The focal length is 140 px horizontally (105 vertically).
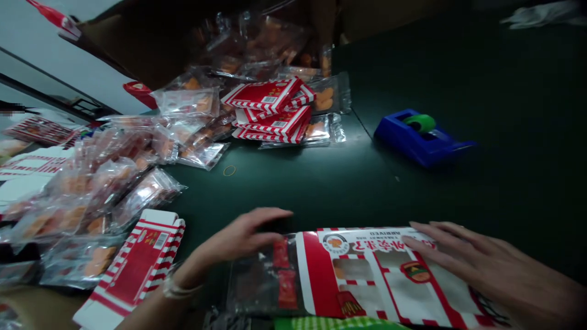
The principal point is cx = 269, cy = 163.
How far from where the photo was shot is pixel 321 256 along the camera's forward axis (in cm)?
22.5

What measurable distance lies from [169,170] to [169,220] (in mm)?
269

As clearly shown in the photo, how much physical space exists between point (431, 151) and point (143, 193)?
747 millimetres

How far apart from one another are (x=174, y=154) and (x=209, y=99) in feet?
0.92

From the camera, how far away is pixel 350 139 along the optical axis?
14.81 inches

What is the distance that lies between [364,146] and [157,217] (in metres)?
0.59

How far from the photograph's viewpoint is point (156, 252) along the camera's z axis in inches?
13.25

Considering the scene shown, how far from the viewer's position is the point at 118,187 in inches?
18.86

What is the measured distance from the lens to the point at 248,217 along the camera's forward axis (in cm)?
24.4

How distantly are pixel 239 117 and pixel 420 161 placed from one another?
468 mm

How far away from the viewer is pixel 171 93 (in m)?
0.52

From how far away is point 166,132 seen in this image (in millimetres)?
563

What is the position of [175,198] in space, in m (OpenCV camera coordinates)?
(-0.294, 0.143, 0.451)

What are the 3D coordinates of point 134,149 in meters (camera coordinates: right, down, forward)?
(-0.586, -0.083, 0.626)

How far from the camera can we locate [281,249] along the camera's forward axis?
0.834 feet

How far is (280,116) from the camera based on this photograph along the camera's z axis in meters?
0.40

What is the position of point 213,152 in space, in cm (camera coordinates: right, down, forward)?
(-19.3, -5.1, 49.7)

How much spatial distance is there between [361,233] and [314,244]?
0.08 metres
